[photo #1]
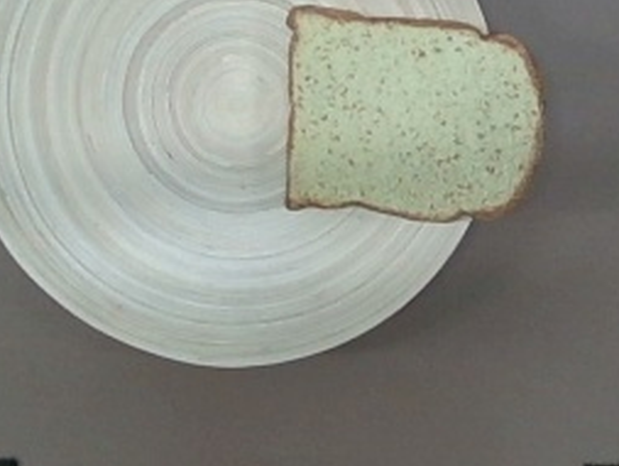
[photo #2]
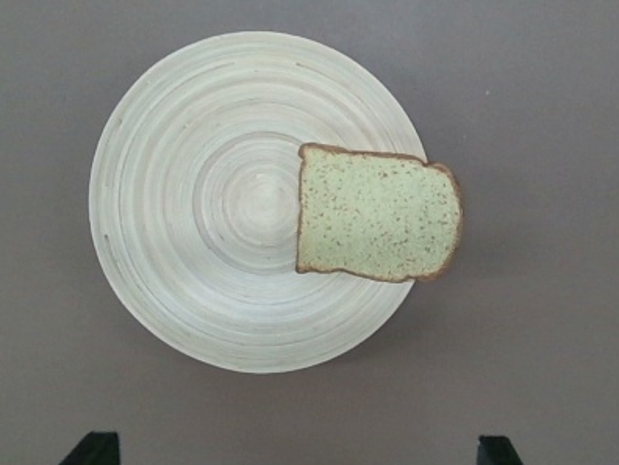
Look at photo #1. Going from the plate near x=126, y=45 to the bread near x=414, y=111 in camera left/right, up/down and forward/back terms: 0.165 m to the right, 0.038 m down and 0.031 m back.
